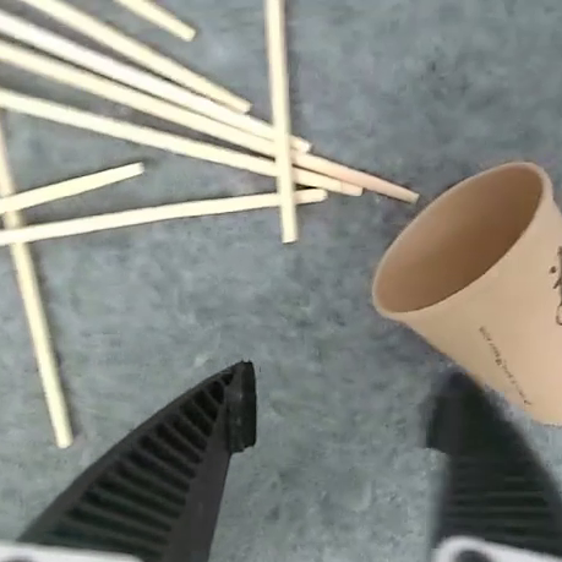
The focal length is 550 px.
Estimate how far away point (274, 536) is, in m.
0.27
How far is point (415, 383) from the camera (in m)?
0.26
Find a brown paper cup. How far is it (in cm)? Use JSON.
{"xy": [489, 274], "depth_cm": 17.3}
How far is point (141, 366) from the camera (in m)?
0.24
